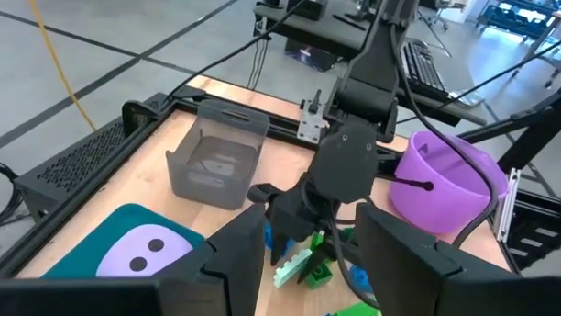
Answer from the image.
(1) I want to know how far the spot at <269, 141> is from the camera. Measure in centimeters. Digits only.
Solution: 66.1
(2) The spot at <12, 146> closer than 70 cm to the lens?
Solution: Nope.
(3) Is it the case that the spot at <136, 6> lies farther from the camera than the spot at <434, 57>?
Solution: Yep.
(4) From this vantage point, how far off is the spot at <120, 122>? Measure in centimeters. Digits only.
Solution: 98.0
